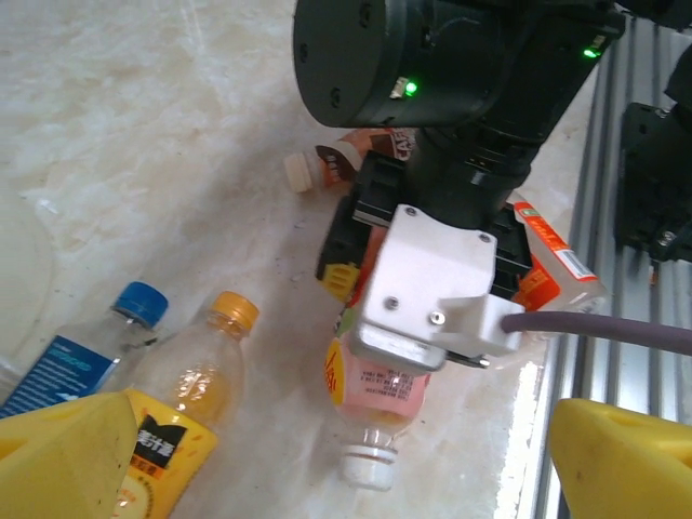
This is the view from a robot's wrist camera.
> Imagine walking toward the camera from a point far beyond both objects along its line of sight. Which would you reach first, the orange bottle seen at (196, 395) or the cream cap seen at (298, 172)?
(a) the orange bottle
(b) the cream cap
b
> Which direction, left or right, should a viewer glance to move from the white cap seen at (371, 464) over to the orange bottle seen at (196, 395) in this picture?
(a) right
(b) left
b
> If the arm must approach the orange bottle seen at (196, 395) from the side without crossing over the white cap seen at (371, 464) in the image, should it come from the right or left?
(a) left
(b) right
a
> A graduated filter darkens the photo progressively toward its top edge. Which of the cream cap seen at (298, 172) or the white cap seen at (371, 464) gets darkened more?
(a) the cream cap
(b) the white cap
a
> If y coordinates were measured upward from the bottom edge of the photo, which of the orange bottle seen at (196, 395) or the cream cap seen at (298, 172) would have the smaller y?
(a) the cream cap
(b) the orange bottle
b
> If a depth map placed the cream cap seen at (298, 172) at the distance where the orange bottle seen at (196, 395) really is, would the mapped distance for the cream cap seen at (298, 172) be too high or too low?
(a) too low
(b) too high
a
